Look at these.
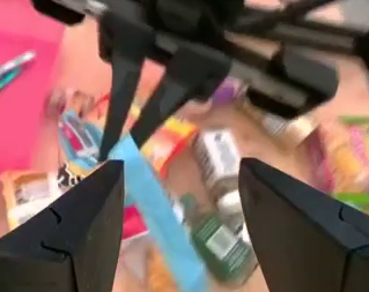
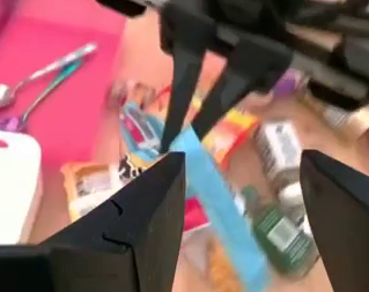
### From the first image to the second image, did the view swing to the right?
no

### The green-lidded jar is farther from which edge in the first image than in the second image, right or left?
right

